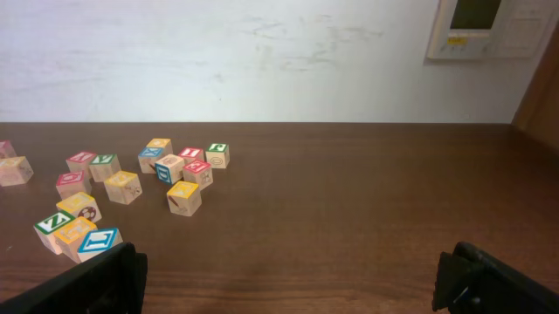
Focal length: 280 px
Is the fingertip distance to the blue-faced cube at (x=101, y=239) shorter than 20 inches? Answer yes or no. yes
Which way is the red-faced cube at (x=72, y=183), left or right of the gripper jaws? left
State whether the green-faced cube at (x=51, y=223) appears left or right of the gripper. left
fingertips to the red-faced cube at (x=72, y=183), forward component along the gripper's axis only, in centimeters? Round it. 24
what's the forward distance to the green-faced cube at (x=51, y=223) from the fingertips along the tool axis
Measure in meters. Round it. 0.17
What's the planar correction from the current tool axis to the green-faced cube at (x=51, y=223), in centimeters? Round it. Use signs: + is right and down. -24, 12
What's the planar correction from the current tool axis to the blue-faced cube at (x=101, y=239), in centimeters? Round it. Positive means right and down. -18, 12
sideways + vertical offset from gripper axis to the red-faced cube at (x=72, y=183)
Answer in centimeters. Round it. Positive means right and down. -27, 11
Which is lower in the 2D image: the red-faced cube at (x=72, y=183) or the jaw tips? the jaw tips
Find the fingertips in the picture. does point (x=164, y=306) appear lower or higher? lower
